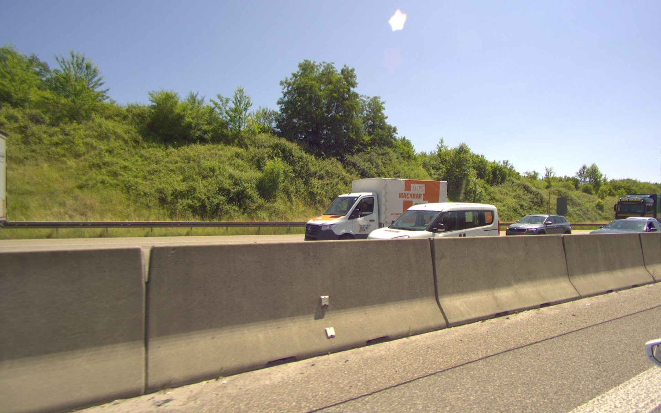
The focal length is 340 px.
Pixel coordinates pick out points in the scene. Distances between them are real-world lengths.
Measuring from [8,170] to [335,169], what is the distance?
24312 mm

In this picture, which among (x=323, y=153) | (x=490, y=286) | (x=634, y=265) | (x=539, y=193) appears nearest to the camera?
(x=490, y=286)

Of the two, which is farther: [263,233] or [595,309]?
[263,233]

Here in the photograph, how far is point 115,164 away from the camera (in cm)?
2393

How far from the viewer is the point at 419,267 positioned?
4.60 metres

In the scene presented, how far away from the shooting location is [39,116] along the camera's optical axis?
25.6 metres

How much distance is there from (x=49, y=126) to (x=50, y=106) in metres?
4.49

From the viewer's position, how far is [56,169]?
877 inches

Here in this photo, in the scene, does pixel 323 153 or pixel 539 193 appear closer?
pixel 323 153

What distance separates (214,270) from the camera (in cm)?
325

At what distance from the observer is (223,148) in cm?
3079

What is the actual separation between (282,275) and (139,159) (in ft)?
87.3

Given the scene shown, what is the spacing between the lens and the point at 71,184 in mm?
21691

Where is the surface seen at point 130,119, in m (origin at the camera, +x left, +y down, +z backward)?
(18.84, -7.95, -31.48)

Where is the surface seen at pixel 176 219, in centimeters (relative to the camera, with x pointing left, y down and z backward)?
(857, 52, -1855)

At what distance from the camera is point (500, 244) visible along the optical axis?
556cm

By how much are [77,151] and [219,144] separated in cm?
1061

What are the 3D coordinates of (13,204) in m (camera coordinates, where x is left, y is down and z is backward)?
(11.01, -0.15, -11.69)

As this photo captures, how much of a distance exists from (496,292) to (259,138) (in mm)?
29852

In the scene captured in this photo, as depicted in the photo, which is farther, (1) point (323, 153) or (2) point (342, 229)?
(1) point (323, 153)

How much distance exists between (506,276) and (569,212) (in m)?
51.4

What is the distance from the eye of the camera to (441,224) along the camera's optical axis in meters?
9.61

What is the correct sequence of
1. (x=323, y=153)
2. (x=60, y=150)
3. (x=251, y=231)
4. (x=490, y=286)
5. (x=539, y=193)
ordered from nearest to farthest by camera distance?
(x=490, y=286) < (x=251, y=231) < (x=60, y=150) < (x=323, y=153) < (x=539, y=193)
